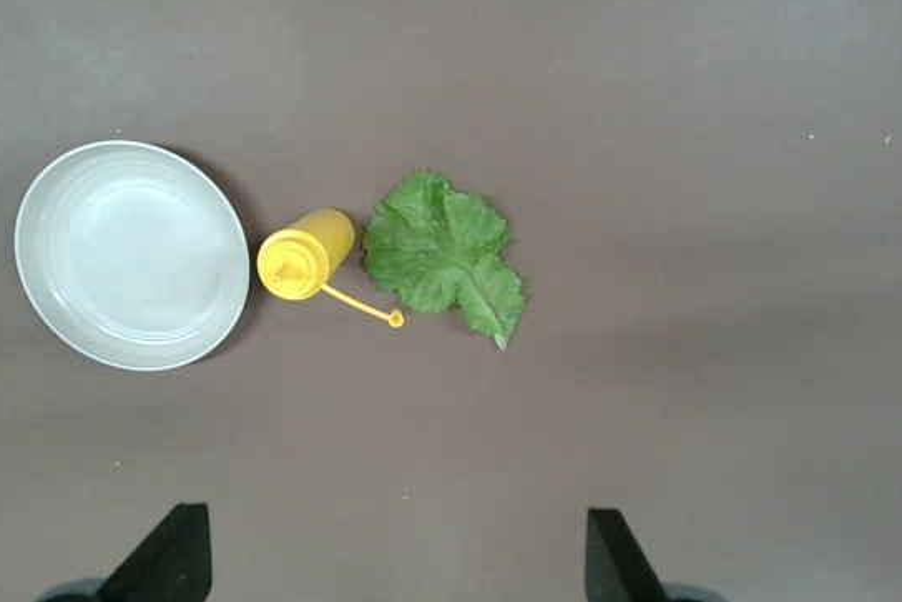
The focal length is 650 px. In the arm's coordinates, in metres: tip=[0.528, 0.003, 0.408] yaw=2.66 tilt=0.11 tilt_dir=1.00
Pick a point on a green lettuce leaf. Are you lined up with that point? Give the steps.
Green lettuce leaf: at (432, 240)
Where the gripper would land: (432, 256)
Offset right in the image ≈ 0.001 m
Offset up in the image ≈ 0.014 m
Image right, in the arm's axes = (cos(yaw), sin(yaw)) = (cos(2.66), sin(2.66)) = (-0.886, 0.463)
Image up, in the arm's axes = (-sin(yaw), cos(yaw)) = (-0.463, -0.886)
Move = offset right · image right + offset up · image up = 0.001 · (-0.886, 0.463) + 0.014 · (-0.463, -0.886) = (-0.007, -0.012) m
Goal = tip + move = (0.528, 0.003) + (-0.007, -0.012) = (0.521, -0.009) m
Distance to move = √((-0.007)² + (-0.012)²) = 0.014 m
Lined up (within 0.02 m)? 0.014 < 0.02, so yes
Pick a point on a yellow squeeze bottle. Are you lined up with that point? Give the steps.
Yellow squeeze bottle: at (303, 253)
Where the gripper would land: (432, 256)
Offset right in the image ≈ -0.080 m
Offset up in the image ≈ 0.026 m
Image right, in the arm's axes = (cos(yaw), sin(yaw)) = (cos(2.66), sin(2.66)) = (-0.886, 0.463)
Image up, in the arm's axes = (-sin(yaw), cos(yaw)) = (-0.463, -0.886)
Move = offset right · image right + offset up · image up = -0.080 · (-0.886, 0.463) + 0.026 · (-0.463, -0.886) = (0.059, -0.060) m
Goal = tip + move = (0.528, 0.003) + (0.059, -0.060) = (0.587, -0.057) m
Distance to move = √(0.059² + (-0.060)²) = 0.084 m
Lined up (within 0.02 m)? 0.084 ≥ 0.02, so no
